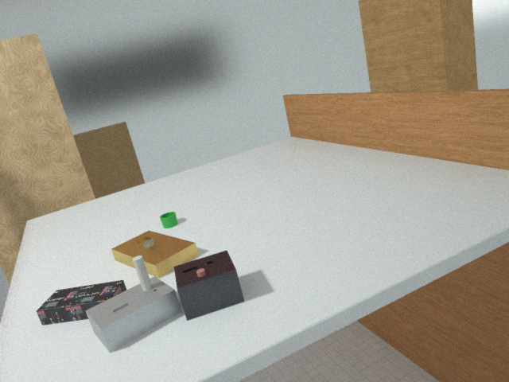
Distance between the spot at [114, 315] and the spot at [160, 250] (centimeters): 26.4
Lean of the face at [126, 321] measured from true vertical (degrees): 0
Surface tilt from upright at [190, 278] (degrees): 90
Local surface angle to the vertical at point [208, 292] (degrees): 0
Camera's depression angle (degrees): 17
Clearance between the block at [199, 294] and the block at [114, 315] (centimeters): 0.6
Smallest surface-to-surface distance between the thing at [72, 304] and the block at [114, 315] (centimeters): 2.3
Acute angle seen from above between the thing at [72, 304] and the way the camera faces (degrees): 80
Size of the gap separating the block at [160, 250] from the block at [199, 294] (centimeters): 11.2
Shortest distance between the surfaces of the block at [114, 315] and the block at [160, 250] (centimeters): 8.2
